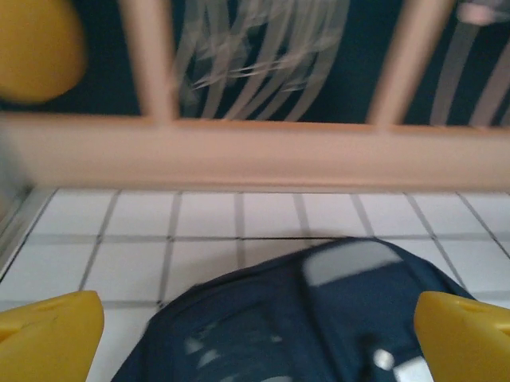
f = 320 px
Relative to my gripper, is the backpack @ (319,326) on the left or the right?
Right
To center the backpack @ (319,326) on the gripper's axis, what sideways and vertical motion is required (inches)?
Right by 2.2 in and down by 6.3 in
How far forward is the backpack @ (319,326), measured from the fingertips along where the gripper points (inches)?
5.1 in
